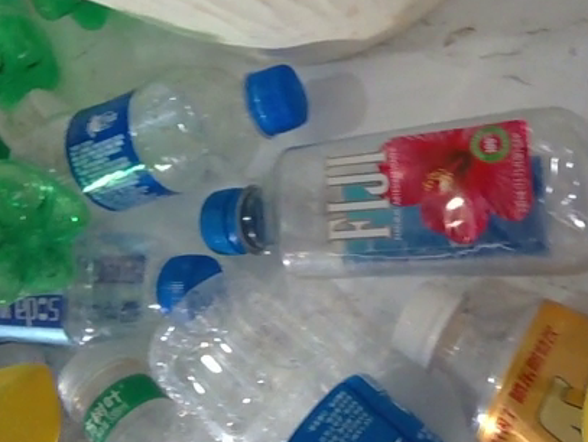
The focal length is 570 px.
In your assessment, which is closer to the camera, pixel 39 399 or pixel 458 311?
pixel 39 399

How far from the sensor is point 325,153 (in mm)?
219

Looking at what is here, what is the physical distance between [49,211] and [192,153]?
0.216ft

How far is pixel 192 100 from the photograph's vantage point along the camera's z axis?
25.8 cm

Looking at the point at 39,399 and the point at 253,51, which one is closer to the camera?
the point at 39,399

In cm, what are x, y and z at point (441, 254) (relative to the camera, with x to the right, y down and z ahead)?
(5.2, 1.2, 19.9)

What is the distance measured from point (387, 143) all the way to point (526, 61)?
0.08m

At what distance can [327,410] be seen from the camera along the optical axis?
21.3 cm

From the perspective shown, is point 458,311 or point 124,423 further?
point 124,423

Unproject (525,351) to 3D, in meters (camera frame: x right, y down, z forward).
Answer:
(0.074, 0.042, 0.181)

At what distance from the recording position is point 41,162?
0.28 meters

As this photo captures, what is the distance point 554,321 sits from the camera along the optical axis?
0.18 meters

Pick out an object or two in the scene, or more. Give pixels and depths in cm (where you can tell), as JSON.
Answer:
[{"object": "orange-labelled bottle", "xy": [535, 393], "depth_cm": 17.5}, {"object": "red flower label", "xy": [434, 197], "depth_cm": 19.6}, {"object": "blue-capped clear bottle", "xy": [168, 132]}, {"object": "Pocari Sweat bottle", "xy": [289, 406], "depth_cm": 23.9}]

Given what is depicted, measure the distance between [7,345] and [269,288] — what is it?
0.16 meters

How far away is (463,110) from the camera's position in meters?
0.24

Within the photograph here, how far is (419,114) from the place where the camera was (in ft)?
0.83

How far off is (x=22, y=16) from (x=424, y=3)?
248mm

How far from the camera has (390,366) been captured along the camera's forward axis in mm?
256
